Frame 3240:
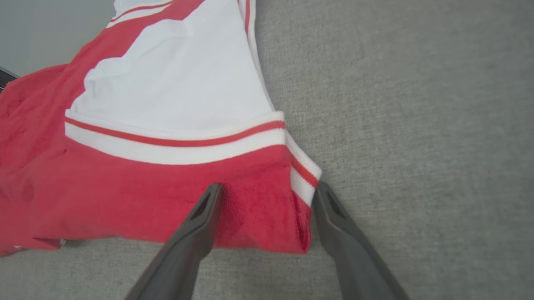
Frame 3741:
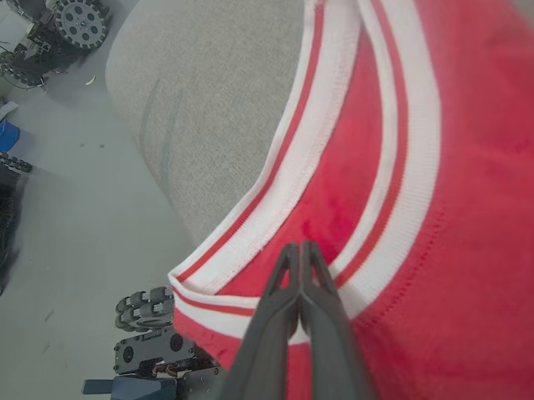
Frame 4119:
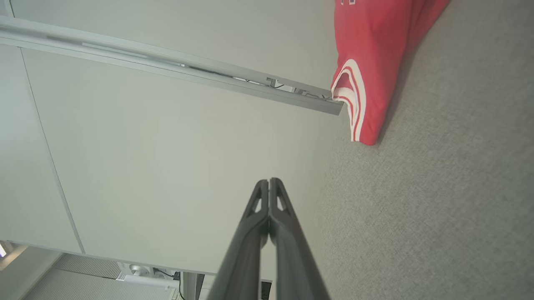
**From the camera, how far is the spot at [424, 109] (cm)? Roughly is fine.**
about 19 cm

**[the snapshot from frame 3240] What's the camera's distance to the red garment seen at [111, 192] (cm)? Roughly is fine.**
about 12 cm

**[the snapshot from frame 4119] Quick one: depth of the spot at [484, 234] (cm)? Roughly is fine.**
about 12 cm

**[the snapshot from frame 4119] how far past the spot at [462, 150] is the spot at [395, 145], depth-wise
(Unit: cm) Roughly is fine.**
about 7 cm

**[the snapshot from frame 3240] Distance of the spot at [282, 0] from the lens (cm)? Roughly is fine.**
about 14 cm

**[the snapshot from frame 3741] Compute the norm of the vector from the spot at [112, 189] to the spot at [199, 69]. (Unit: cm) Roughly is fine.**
about 84 cm

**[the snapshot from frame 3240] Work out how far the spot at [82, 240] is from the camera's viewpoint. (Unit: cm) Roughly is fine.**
about 14 cm

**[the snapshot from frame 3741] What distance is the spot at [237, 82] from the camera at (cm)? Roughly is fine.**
about 19 cm

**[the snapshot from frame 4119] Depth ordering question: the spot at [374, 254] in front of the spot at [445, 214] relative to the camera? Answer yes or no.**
no

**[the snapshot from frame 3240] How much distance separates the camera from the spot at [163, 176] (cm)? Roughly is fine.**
about 11 cm

